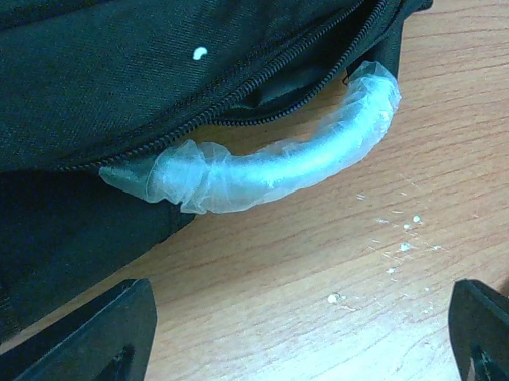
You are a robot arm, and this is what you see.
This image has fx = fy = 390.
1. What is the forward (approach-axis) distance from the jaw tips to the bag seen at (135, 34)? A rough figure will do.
The bag is 35 mm ahead.
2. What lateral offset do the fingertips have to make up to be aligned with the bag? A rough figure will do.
44 mm to the left, roughly.
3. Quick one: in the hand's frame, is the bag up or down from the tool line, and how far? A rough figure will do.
It's 59 mm up.
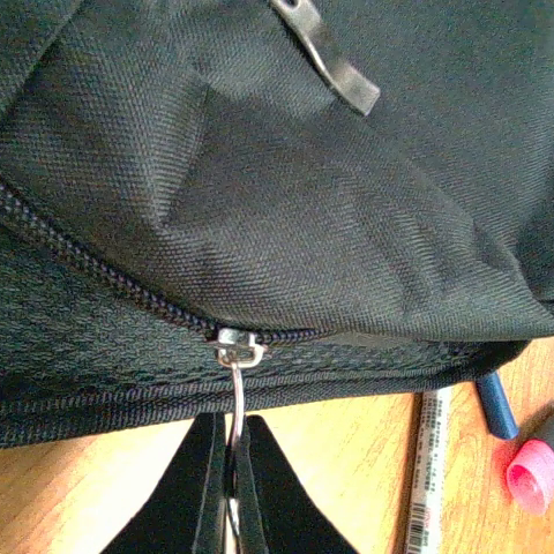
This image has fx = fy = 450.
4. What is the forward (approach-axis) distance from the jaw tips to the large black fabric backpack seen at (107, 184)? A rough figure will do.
The large black fabric backpack is 15 mm ahead.
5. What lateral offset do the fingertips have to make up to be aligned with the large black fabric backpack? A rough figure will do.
24 mm to the left, roughly.
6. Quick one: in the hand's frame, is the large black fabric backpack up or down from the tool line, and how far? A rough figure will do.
It's 51 mm up.
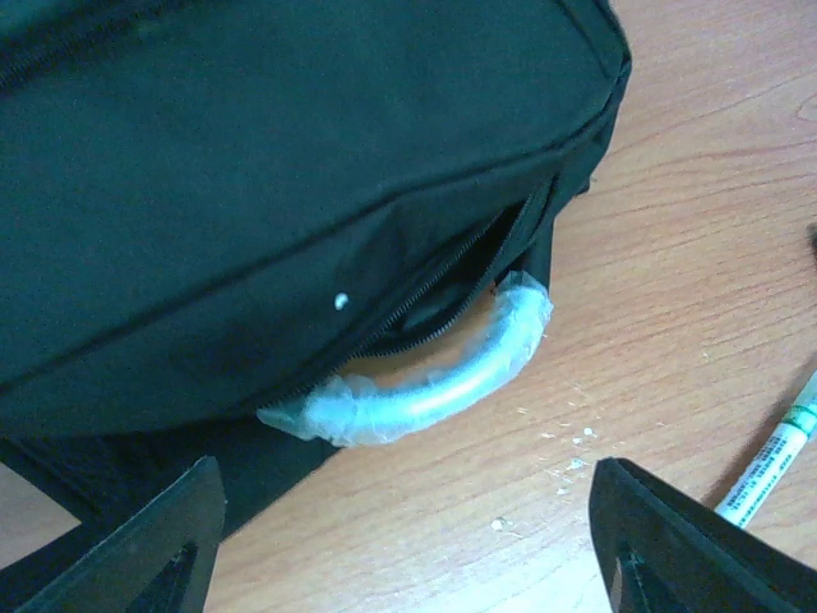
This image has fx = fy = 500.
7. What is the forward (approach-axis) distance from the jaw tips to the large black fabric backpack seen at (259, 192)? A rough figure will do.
The large black fabric backpack is 84 mm ahead.
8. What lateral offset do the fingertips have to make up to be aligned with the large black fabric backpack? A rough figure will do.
46 mm to the left, roughly.
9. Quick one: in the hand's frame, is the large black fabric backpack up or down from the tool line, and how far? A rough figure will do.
It's 39 mm up.
